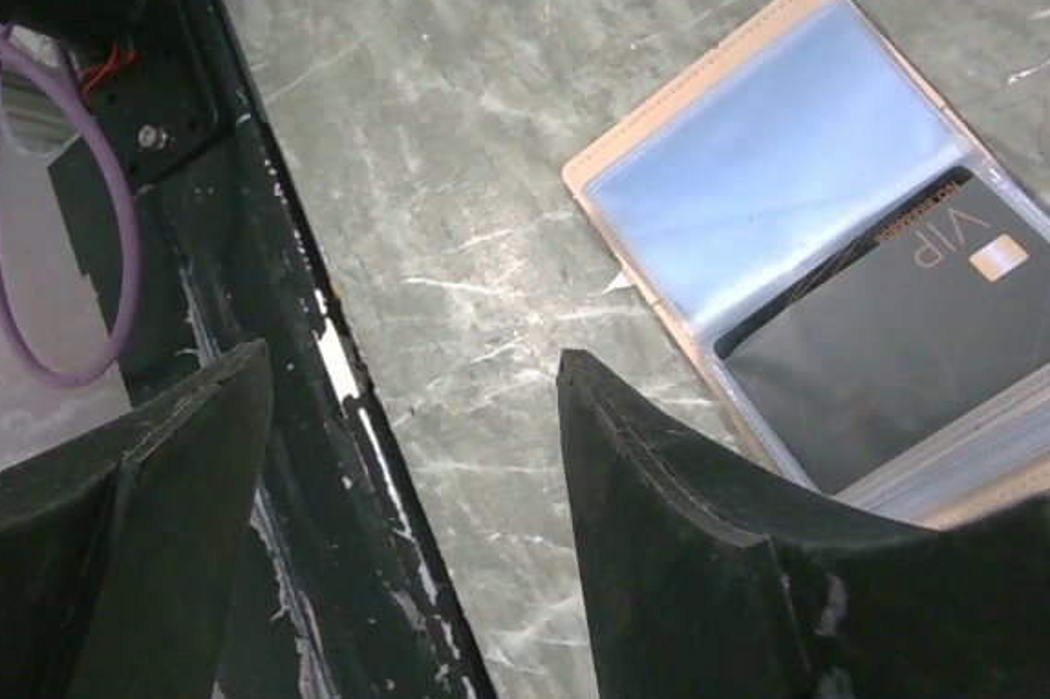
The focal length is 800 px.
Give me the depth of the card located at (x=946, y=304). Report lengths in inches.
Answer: The range from the camera to the card located at (x=946, y=304) is 8.4 inches.
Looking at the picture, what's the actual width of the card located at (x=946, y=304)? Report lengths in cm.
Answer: The breadth of the card located at (x=946, y=304) is about 5.4 centimeters.
